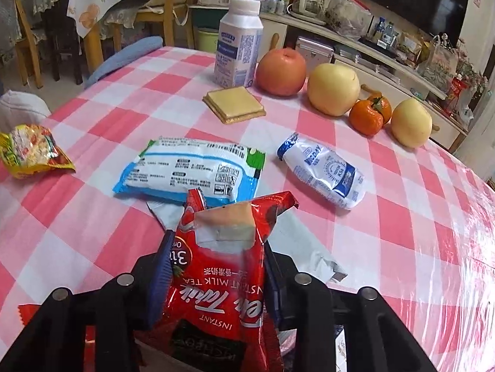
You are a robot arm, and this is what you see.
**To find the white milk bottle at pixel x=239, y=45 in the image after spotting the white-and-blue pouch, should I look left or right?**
left

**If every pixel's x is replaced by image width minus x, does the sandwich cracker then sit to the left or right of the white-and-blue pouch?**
right

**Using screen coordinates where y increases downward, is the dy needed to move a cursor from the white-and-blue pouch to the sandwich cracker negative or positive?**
negative

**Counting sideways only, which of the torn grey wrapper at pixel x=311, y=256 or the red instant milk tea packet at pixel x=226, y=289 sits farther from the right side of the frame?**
the red instant milk tea packet

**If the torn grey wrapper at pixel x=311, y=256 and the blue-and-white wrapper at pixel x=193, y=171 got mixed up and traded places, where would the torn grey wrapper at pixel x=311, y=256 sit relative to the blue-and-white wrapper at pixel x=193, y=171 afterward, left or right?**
left

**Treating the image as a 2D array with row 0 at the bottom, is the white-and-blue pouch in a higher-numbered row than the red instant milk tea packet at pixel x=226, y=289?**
yes

